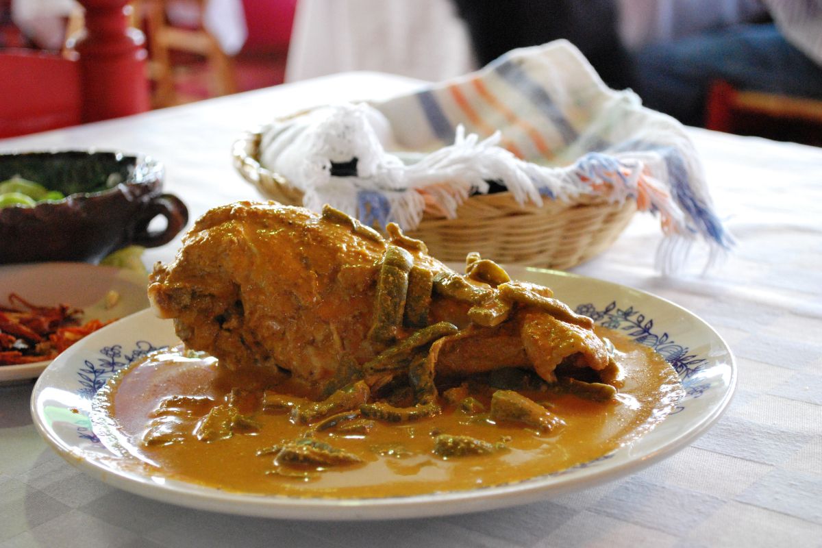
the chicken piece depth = 21.6 in.
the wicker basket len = 8.0 in.
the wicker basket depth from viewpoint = 27.0 in.
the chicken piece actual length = 7.4 in.
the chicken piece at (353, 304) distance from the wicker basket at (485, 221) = 6.1 in.
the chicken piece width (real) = 2.6 in.
